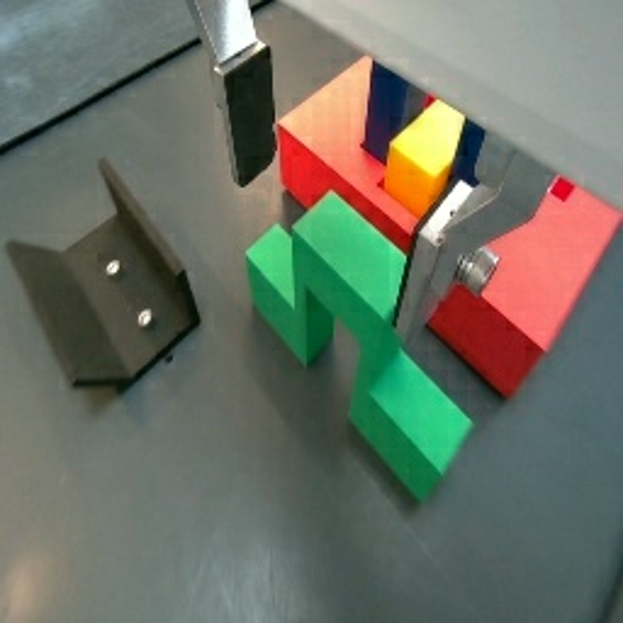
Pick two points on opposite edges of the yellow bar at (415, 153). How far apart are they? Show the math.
Real size ≈ 4.0 cm
Opposite edges: (390, 145), (450, 165)
Size in pixels = √((450 - 390)² + (165 - 145)²) = 63 px
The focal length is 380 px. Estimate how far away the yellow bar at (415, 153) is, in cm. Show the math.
Depth = focal length × real size / size in pixels = 380 × 4.0 / 63 = 24.1 cm
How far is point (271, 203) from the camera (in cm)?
34.4
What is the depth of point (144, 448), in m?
0.248
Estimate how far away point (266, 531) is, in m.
0.225
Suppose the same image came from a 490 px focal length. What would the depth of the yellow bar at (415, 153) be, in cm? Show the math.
Depth = focal length × real size / size in pixels = 490 × 4.0 / 63 = 31.1 cm
